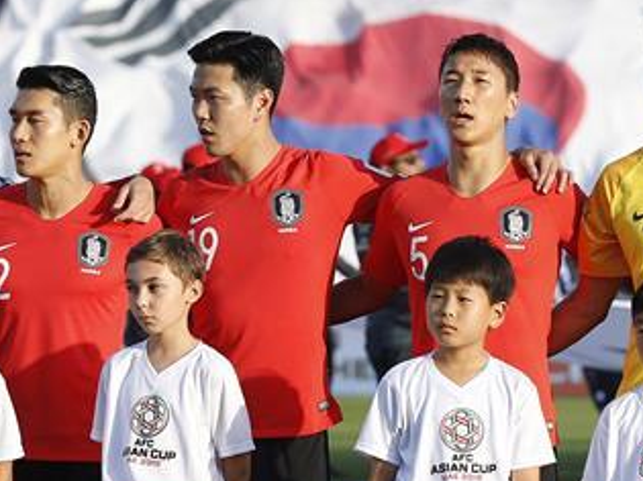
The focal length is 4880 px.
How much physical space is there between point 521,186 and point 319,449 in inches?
35.9

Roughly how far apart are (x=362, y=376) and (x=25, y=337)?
27179mm

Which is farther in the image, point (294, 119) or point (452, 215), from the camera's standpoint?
point (294, 119)

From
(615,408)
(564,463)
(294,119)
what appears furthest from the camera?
(294,119)

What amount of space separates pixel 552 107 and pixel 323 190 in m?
32.7

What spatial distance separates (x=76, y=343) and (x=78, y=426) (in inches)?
9.3

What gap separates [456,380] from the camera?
40.3ft

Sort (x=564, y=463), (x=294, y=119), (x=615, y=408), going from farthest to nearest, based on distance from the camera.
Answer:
(x=294, y=119) → (x=564, y=463) → (x=615, y=408)

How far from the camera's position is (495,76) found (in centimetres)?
1304

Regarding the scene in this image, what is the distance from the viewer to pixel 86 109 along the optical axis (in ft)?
45.2

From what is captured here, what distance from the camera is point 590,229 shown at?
13504mm

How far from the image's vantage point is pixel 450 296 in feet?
39.9

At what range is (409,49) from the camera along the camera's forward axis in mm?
47712

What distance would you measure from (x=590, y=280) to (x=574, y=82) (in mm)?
32627

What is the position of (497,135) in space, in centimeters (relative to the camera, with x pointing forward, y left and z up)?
(1327, -48, 29)

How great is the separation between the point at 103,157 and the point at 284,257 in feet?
112

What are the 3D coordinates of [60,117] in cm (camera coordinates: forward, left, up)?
(1350, 72, 34)

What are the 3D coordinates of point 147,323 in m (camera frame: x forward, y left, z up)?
(12.67, 0.45, -0.21)

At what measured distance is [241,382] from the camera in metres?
13.3

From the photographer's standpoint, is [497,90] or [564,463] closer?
[497,90]

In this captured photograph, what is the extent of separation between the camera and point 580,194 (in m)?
13.7

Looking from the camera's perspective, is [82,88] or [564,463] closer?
[82,88]

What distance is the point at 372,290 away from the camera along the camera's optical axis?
13806 mm
